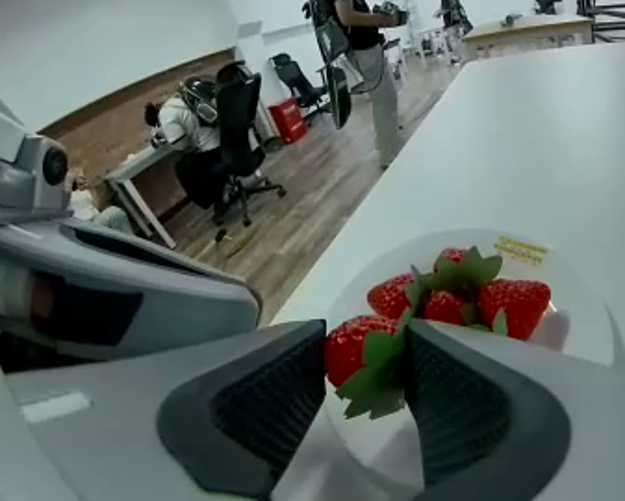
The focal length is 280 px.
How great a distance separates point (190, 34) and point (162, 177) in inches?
64.73

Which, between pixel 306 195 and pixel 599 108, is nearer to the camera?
pixel 599 108

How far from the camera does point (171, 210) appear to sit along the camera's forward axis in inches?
120.77

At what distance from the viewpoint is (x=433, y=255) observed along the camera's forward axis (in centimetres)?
16.8

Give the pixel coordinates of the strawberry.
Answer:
(353, 349)

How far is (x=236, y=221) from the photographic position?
7.624 ft

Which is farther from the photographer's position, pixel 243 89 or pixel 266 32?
pixel 266 32

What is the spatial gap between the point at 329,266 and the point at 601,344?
188 mm

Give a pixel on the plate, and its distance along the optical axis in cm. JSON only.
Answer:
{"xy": [599, 323], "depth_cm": 9.3}

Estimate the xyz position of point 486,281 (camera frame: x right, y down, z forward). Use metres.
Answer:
(0.087, 0.019, 0.126)

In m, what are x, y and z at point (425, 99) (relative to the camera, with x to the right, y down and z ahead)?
(1.348, -1.826, 2.877)

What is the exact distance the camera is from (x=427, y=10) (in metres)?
4.419

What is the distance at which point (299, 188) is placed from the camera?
7.564 ft

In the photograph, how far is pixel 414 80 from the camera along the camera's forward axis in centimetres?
380.8

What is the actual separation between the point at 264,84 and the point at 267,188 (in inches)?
77.84

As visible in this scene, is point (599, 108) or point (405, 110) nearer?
point (599, 108)

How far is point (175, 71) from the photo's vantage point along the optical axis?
8.688ft

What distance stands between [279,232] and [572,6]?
6992 millimetres

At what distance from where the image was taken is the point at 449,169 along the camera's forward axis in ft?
0.829
